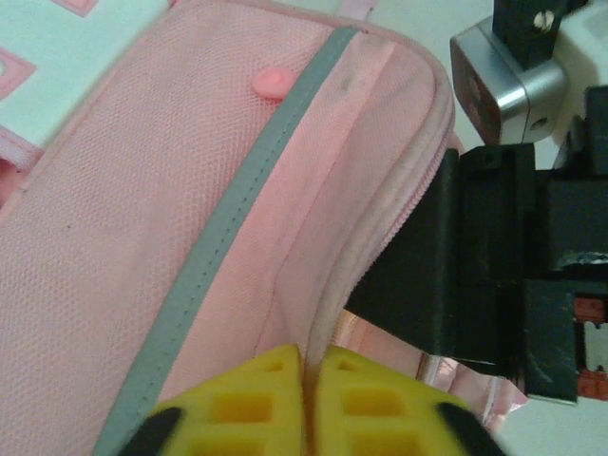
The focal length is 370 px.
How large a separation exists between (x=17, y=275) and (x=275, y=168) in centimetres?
9.6

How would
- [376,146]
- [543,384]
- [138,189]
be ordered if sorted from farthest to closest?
[138,189] → [376,146] → [543,384]

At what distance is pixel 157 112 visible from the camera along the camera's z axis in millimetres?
138

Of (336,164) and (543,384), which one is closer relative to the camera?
(543,384)

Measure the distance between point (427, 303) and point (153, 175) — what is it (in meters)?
0.099

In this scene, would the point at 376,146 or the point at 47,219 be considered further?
the point at 47,219

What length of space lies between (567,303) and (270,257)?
79 mm

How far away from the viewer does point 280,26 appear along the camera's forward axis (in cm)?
14.1

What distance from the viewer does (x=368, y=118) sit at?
4.41 inches

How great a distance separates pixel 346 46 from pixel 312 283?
0.268ft

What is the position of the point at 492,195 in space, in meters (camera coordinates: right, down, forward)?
(0.054, -0.009, 0.107)

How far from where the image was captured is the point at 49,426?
0.114 m

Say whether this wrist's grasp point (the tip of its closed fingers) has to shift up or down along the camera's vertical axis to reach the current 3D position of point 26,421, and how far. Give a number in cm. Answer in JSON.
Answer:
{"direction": "down", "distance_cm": 2.4}

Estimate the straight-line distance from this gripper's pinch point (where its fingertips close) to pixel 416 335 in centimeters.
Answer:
3.1

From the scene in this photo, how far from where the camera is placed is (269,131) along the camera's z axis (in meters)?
0.123

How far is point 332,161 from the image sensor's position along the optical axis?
0.381 feet

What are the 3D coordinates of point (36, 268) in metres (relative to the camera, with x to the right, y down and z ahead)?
(-0.092, 0.014, 0.126)

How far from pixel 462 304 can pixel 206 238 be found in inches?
3.05

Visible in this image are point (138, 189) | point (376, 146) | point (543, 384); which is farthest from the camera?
point (138, 189)

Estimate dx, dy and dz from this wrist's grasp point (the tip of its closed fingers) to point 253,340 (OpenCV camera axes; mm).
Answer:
(-18, 1, 26)

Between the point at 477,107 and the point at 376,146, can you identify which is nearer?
the point at 376,146

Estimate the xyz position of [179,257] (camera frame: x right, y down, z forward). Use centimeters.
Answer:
(-4.0, 1.0, 11.9)

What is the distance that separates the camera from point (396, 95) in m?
0.109

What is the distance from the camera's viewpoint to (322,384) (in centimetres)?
7.1

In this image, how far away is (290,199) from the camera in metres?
0.119

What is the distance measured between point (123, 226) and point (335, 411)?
0.099 metres

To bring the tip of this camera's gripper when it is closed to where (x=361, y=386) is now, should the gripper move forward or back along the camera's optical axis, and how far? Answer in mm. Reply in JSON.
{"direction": "back", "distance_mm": 22}
